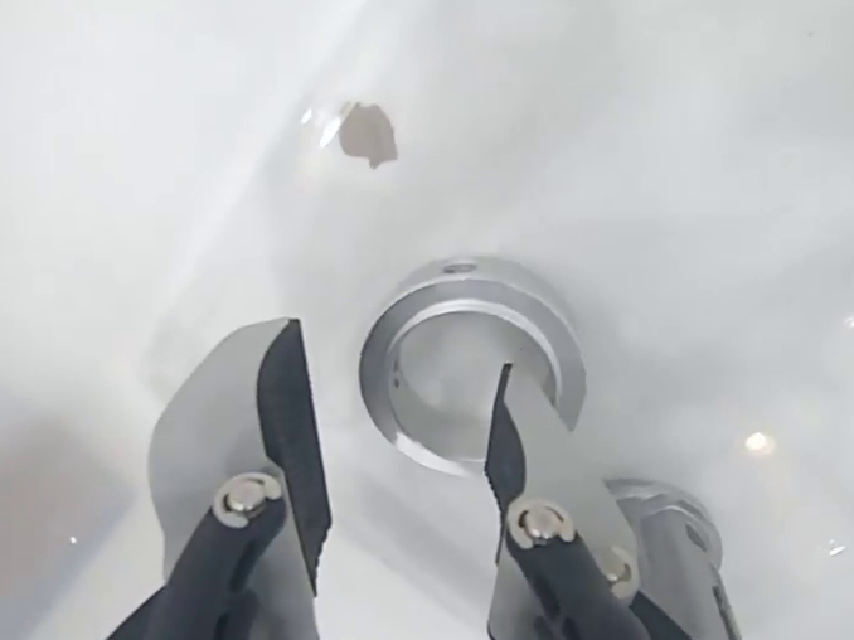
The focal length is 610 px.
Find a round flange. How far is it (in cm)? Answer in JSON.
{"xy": [435, 354], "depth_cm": 12.7}
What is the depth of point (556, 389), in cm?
12.2
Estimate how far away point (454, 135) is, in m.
0.11
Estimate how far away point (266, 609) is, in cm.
8.2
